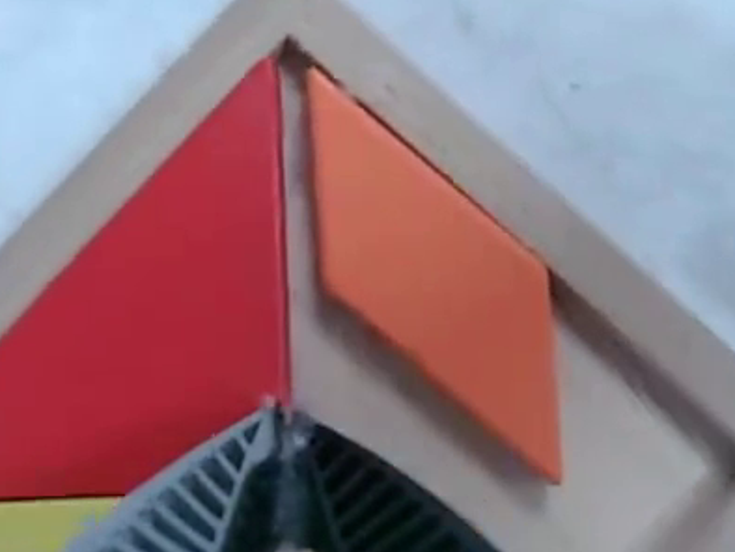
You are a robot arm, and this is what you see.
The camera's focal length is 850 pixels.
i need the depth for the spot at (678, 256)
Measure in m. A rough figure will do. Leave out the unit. 0.13
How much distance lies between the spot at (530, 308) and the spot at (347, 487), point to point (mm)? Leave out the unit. 38
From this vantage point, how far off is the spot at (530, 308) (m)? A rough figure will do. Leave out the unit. 0.13
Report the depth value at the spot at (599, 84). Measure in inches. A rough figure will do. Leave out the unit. 5
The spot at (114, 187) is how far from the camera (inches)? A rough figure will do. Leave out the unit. 5
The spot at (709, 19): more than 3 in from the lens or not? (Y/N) Y
